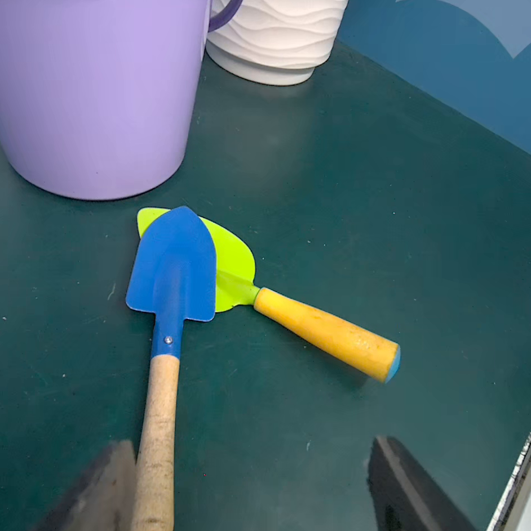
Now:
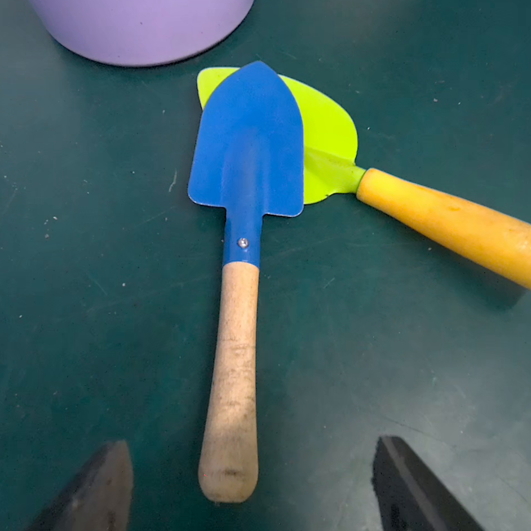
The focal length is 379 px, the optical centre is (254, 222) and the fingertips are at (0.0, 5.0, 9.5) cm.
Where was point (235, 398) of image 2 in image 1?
[158, 461]
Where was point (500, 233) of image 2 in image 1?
[344, 334]
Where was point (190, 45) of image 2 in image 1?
[131, 189]
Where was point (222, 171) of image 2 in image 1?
[154, 285]
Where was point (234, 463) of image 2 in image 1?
[156, 513]
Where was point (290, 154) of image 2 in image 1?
[206, 275]
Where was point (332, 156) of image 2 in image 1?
[237, 278]
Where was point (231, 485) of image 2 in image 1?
out of view
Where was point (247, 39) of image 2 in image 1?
[175, 187]
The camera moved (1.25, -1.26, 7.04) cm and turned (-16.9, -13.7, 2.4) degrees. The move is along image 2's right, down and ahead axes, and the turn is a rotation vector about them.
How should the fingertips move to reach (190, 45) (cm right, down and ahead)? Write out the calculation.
Match in image 1: (131, 189)
Lens distortion: small, but non-square pixels can throw off triangulation
Depth by eye ~ 23.5 cm
Right of the camera ~ -4.0 cm
Down from the camera ~ -10.3 cm
From the fingertips = (right, down, depth) - fingertips = (-4.0, -10.3, 23.5) - (0.0, 5.0, 9.5) = (-4.0, -15.3, 14.0) cm
Between the fingers? no
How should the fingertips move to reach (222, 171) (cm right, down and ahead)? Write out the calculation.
Match in image 1: (154, 285)
Lens distortion: small
With the camera's turn undone = (154, 285) rotated by (16.9, 13.7, -2.4) degrees = (248, 174)
Disparity in x = 248 - 222 = 26 px
Pixels from centre = 248 - 254 = -6 px
Depth = (focal length * move right - pixels from centre * move ahead) / disparity = (379 * 1.25 - (-6) * 7.04) / 26 = (473.75 - (-42.24)) / 26 = 515.99 / 26 = 19.8 cm
Right of the camera ~ -1.6 cm
Down from the camera ~ -2.5 cm
From the fingertips = (right, down, depth) - fingertips = (-1.6, -2.5, 19.8) - (0.0, 5.0, 9.5) = (-1.6, -7.5, 10.3) cm
Between the fingers? no
